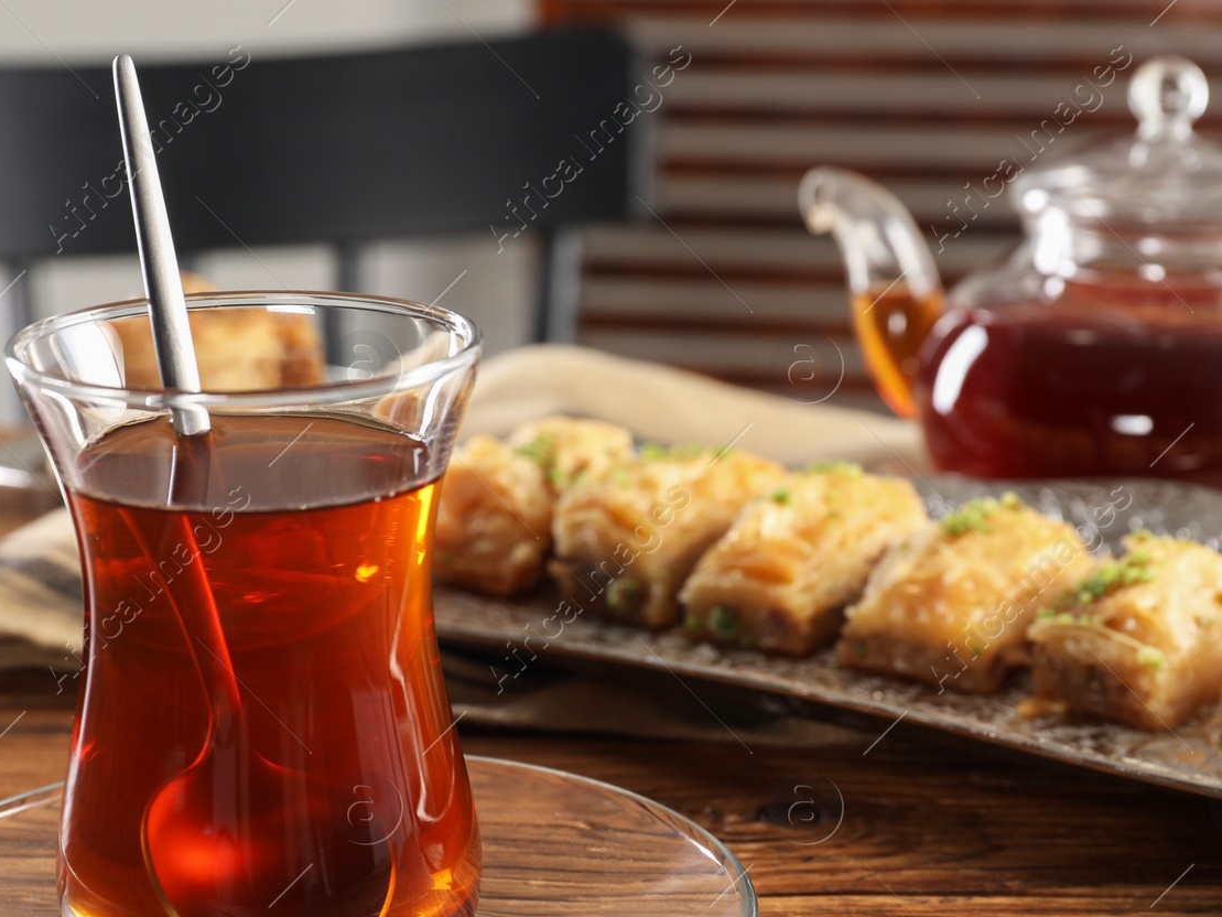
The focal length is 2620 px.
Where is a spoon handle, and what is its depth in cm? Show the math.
Pixel: (159, 255)
Edges: (123, 53), (190, 434)
Apparent size = √((190 - 123)² + (434 - 53)²) = 387 px
Actual size ≈ 4.6 cm
Depth = focal length × actual size / apparent size = 2620 × 4.6 / 387 = 31.1 cm
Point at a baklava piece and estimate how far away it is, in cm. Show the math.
Pixel: (964, 594)
Edges: (846, 665), (1075, 529)
Apparent size = √((1075 - 846)² + (665 - 529)²) = 266 px
Actual size ≈ 4.6 cm
Depth = focal length × actual size / apparent size = 2620 × 4.6 / 266 = 45.3 cm
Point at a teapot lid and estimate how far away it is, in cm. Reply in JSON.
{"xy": [1167, 168], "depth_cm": 54.6}
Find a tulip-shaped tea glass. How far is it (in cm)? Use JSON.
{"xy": [262, 664], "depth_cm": 31.7}
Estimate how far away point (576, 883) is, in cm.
34.6
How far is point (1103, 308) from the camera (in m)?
0.533
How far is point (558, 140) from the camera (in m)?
0.720
